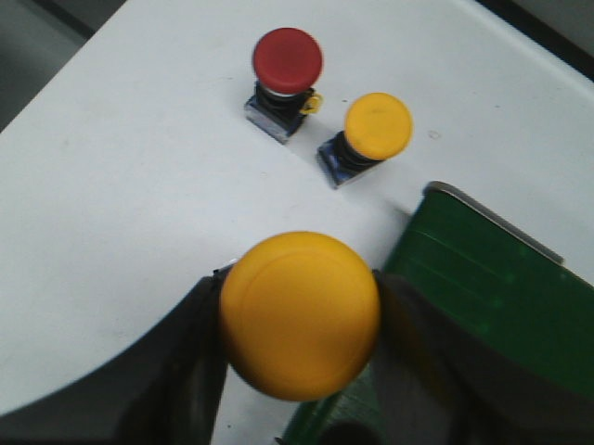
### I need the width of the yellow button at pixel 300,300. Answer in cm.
3.8

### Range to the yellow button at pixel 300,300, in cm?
10.6

